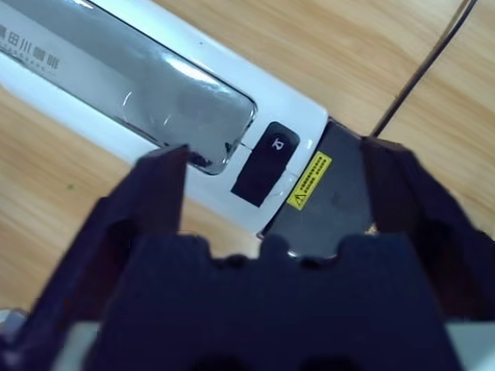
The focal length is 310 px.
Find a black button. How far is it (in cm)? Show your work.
Position in the image: (268, 158)
Edge pixels: (244, 199), (287, 128)
Apparent size = sqrt((287 - 244)^2 + (199 - 128)^2) = 83 px
Real size ≈ 4.8 cm
Depth = focal length * real size / apparent size = 310 * 4.8 / 83 = 17.9 cm
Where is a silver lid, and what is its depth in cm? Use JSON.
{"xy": [118, 65], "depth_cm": 17.1}
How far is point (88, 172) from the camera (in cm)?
38.6
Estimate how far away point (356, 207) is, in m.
0.232
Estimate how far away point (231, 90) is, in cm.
17.7
